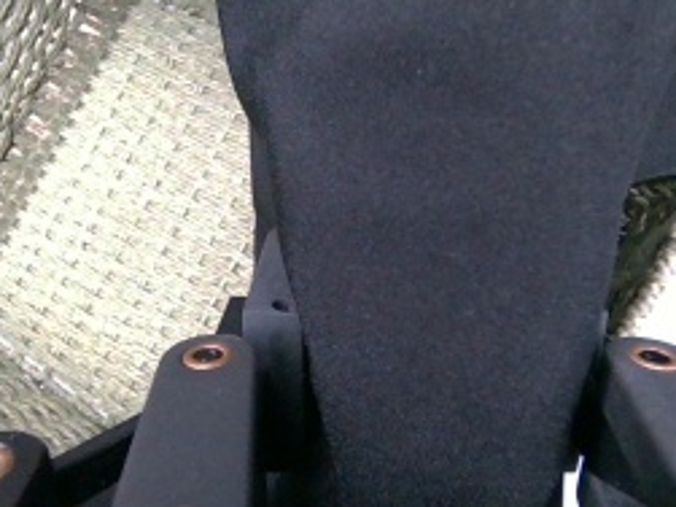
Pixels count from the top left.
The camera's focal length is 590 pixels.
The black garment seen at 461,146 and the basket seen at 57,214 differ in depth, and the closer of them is the black garment.
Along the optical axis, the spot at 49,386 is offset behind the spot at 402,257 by 299 mm.
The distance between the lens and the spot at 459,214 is 79 mm.
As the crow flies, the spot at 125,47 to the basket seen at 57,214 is 118 mm.
